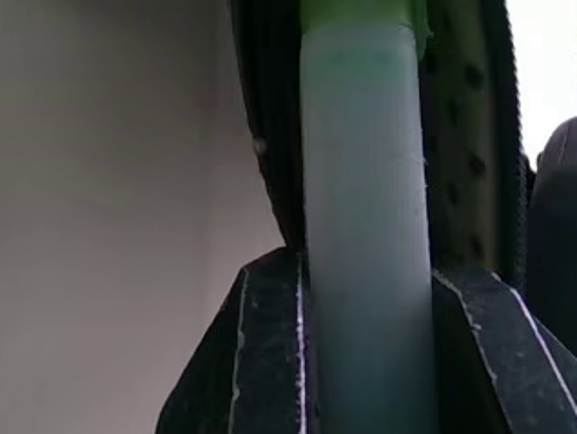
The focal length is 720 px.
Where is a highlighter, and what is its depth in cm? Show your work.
Pixel: (365, 360)
Edge pixels: (306, 220), (426, 215)
Apparent size = √((426 − 306)² + (220 − 215)²) = 120 px
True size ≈ 1.4 cm
Depth = focal length × true size / apparent size = 720 × 1.4 / 120 = 8.4 cm
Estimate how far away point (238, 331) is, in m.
0.072
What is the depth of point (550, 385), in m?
0.064
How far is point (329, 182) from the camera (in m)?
0.085
